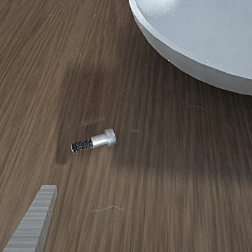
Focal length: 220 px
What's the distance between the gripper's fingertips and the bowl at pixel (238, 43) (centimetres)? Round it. 10 centimeters.
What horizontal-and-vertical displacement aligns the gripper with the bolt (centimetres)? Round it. Left 3 centimeters / up 1 centimeter.
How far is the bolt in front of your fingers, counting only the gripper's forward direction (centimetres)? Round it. 2 centimeters.
